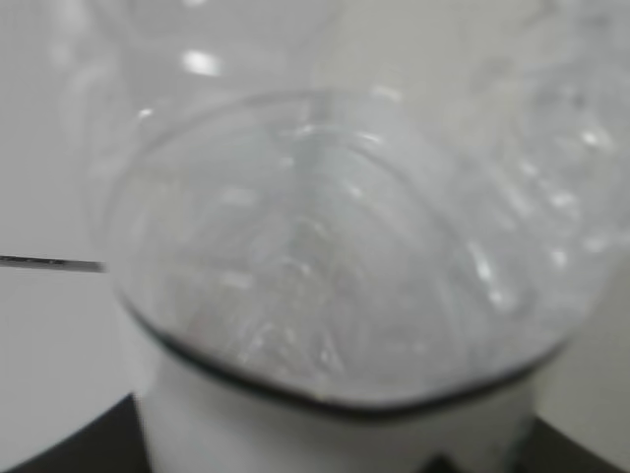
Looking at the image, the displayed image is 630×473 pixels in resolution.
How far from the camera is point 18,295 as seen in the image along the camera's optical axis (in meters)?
0.347

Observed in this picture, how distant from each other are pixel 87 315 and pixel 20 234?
75 millimetres

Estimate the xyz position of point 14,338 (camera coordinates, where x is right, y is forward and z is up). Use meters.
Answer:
(-0.215, 0.349, -0.084)

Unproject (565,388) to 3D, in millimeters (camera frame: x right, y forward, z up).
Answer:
(105, 204, -70)

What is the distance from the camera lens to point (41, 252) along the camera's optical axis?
0.348 metres

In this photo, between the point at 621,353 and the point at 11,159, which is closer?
the point at 621,353

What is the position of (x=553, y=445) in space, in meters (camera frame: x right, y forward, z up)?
(0.035, 0.071, -0.033)

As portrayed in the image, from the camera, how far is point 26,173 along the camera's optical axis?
34.1 cm

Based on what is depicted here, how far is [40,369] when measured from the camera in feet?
1.174

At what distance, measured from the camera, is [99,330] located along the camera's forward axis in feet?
1.212

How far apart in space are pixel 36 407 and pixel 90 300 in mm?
87

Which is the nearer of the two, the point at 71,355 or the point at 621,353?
the point at 621,353

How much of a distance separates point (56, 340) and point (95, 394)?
0.171 feet

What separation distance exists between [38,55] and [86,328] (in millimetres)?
196

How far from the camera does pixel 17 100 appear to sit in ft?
1.097

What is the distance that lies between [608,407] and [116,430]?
187 millimetres

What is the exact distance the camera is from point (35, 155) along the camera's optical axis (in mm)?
342

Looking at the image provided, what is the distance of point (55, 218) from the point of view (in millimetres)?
349

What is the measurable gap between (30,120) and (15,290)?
4.71 inches

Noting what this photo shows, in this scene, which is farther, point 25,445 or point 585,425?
point 25,445

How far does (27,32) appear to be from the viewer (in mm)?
327
